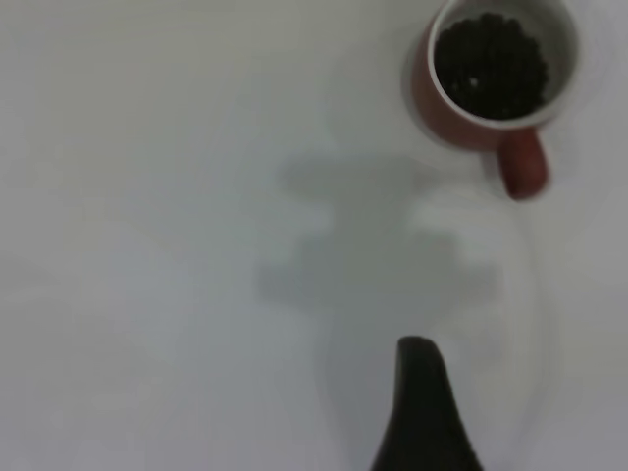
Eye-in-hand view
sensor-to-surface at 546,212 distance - 15.3 inches
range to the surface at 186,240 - 16.5 inches
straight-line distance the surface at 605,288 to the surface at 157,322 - 11.8 inches
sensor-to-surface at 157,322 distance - 16.7 inches
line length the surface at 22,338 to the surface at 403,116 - 12.3 inches
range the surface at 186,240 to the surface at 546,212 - 9.5 inches
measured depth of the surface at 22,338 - 17.3 inches
